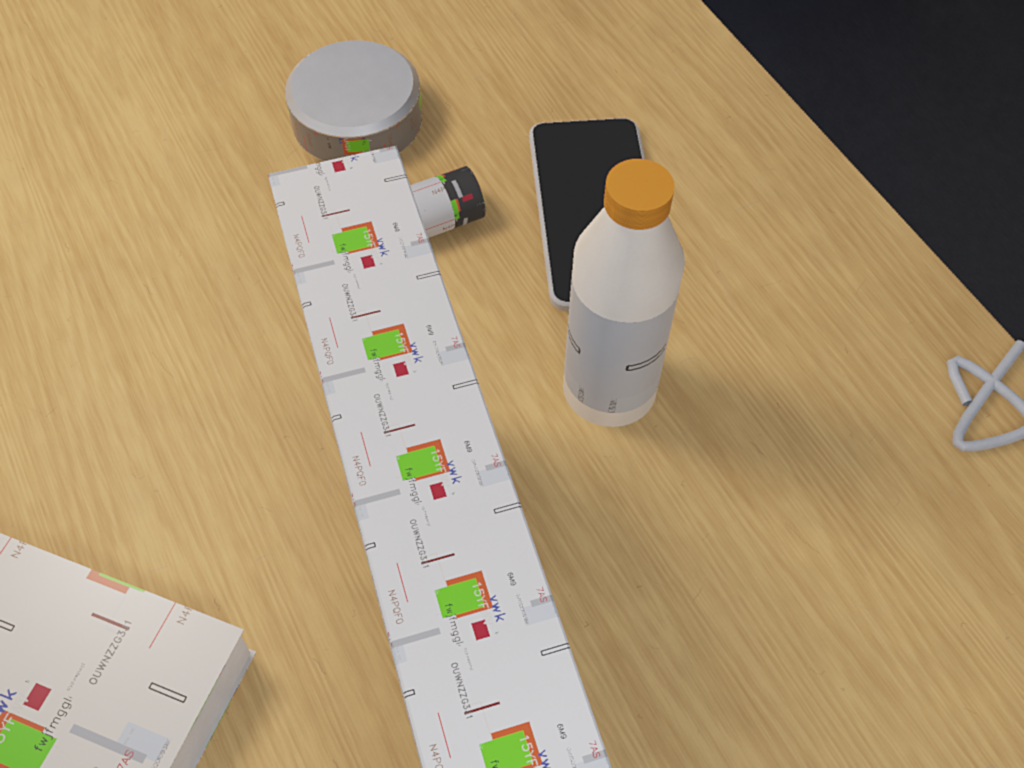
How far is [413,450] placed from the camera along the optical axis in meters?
0.392

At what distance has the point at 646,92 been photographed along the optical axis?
2.510 ft

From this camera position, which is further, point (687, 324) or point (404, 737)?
point (687, 324)

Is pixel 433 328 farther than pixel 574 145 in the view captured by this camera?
No

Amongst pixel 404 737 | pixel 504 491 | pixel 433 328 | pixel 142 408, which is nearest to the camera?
pixel 504 491

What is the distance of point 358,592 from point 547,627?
0.237 metres

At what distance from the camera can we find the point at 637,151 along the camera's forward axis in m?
0.726

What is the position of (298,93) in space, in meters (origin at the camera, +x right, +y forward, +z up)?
(-0.133, 0.713, 0.181)

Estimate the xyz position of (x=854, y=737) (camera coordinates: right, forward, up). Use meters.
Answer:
(0.162, 0.540, -0.167)

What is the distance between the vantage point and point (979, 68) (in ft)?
5.640

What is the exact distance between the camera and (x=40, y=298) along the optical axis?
0.672 meters

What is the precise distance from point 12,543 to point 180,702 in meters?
0.121

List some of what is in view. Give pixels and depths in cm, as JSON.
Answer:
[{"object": "can", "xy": [354, 100], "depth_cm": 71.0}]

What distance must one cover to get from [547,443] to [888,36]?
1.384 meters

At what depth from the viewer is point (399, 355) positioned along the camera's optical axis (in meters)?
0.413

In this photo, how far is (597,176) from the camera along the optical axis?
0.714 m

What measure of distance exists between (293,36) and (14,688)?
0.473m

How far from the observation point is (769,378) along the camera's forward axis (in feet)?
2.119
